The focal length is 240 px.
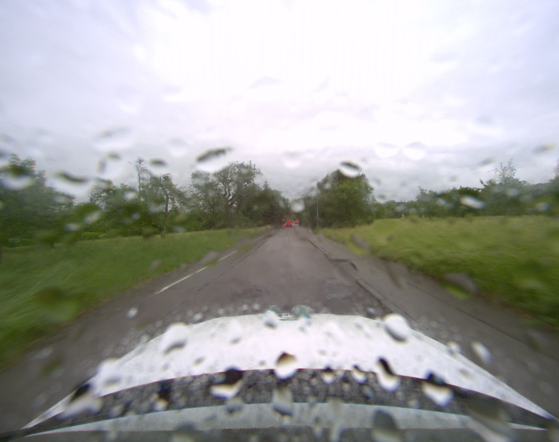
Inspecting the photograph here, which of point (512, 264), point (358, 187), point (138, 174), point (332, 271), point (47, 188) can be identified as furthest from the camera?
point (358, 187)

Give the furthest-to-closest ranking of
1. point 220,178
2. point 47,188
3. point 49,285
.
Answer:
1. point 220,178
2. point 47,188
3. point 49,285

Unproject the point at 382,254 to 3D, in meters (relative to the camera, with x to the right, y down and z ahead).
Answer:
(3.37, 1.07, 7.75)

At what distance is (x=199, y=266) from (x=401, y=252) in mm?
7222

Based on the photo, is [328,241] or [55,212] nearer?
[55,212]

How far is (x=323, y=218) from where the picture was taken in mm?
36144

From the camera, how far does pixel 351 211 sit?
2803 cm

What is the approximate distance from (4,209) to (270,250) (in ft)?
34.6

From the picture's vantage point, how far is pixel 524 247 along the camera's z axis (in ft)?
13.8

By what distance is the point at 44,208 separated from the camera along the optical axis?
8.27 m

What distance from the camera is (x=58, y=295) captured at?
15.4 feet

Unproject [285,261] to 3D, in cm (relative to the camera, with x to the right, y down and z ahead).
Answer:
(28, 163, 986)

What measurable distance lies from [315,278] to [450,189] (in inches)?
2902

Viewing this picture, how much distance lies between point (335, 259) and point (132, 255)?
7.40m

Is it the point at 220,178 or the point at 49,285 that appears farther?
the point at 220,178

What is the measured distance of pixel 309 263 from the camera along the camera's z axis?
30.0ft

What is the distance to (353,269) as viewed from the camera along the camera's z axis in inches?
279

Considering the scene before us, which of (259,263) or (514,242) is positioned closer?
(514,242)

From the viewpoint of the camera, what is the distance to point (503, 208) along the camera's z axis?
28432 millimetres

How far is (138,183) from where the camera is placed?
2050 cm

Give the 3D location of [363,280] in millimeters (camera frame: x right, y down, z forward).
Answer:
(2045, 1425, 5826)

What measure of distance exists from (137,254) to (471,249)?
10032 millimetres

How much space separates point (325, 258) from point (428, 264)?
4459mm
